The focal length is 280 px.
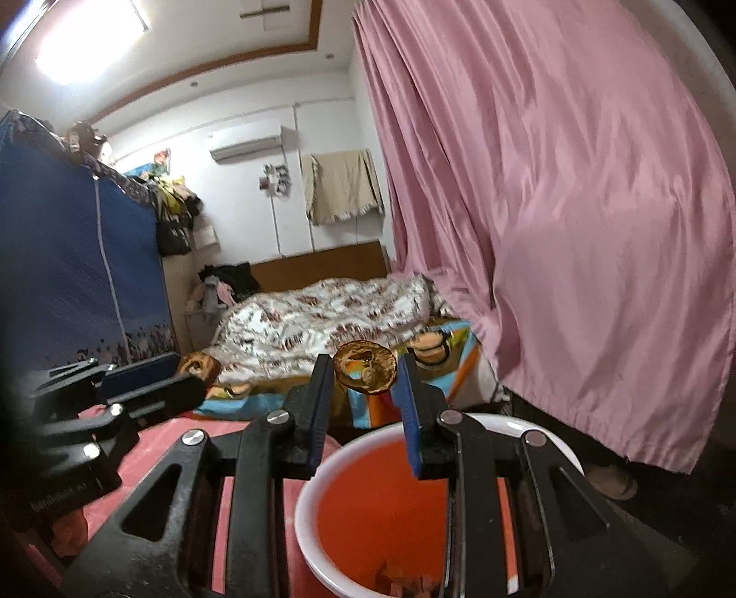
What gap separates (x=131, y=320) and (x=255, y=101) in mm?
2764

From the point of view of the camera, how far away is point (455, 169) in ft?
3.904

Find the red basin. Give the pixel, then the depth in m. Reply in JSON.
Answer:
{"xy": [368, 505], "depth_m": 0.281}

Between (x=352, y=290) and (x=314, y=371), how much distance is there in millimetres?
1727

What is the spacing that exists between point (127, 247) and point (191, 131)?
6.820 feet

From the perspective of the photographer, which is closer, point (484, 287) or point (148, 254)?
point (484, 287)

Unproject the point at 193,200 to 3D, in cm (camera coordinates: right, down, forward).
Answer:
(-171.0, -93.8, 239.4)

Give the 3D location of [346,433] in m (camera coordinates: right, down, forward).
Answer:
(-0.039, 0.366, 0.669)

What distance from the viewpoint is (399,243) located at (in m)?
2.048

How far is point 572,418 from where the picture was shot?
0.369m

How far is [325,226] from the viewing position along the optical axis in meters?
2.772

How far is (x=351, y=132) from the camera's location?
110.12 inches

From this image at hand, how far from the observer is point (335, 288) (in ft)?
6.077

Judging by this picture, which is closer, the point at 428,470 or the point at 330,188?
the point at 428,470

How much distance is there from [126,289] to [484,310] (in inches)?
72.64

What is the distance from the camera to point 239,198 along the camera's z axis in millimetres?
2616

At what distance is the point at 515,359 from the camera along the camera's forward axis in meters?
0.570

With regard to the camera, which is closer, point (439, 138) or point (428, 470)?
point (428, 470)
